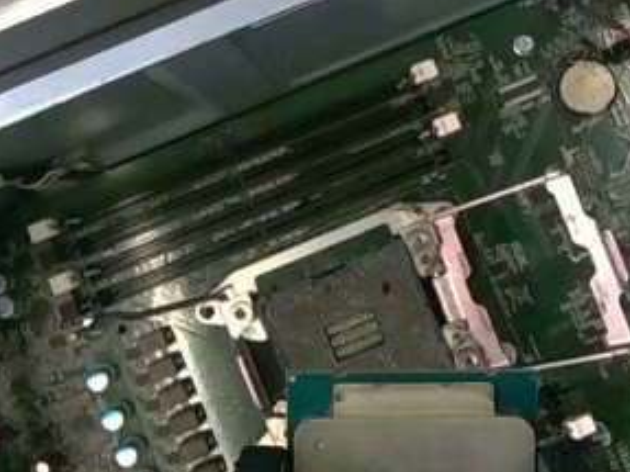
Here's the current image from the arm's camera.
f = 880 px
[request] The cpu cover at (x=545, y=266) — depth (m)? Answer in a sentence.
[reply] The cpu cover at (x=545, y=266) has a depth from the camera of 0.318 meters.
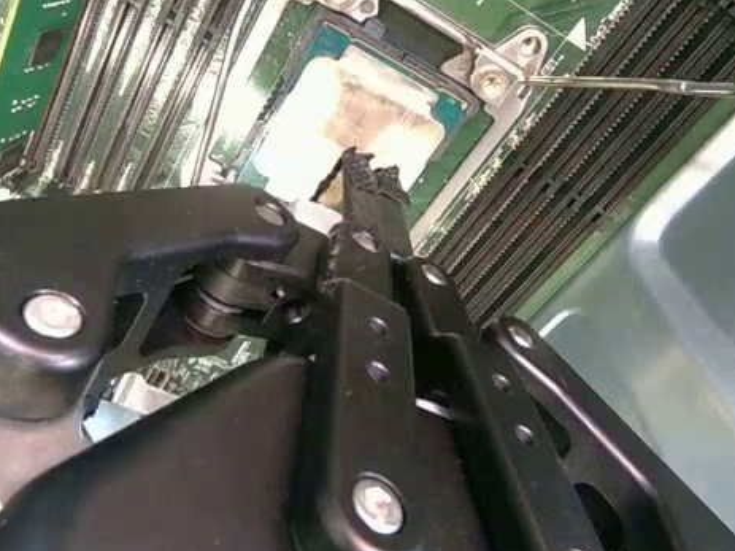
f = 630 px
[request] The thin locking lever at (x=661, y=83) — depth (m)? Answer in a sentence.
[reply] The thin locking lever at (x=661, y=83) has a depth from the camera of 0.172 meters.
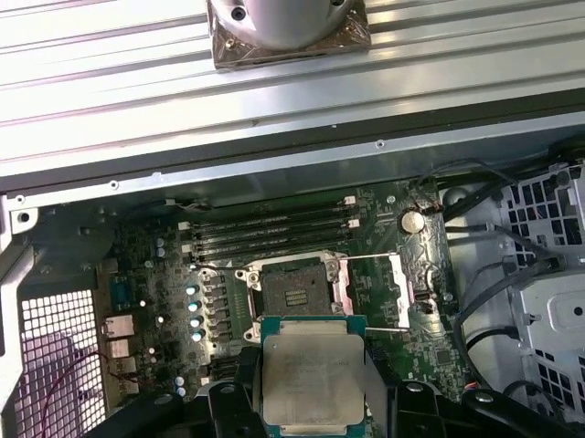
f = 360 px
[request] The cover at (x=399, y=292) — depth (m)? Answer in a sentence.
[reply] The cover at (x=399, y=292) has a depth from the camera of 0.324 meters.
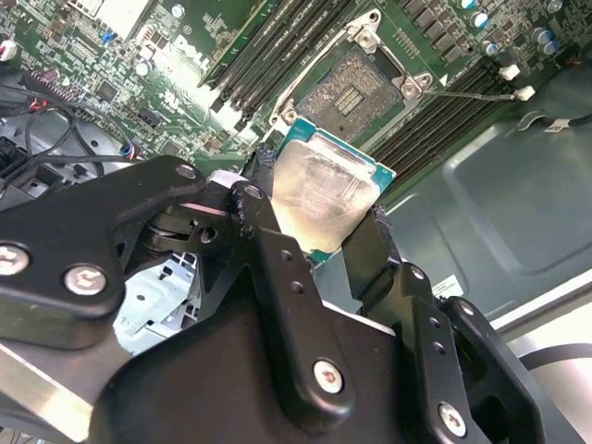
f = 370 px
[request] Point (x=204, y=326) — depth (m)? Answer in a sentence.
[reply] Point (x=204, y=326) has a depth from the camera of 0.069 meters.
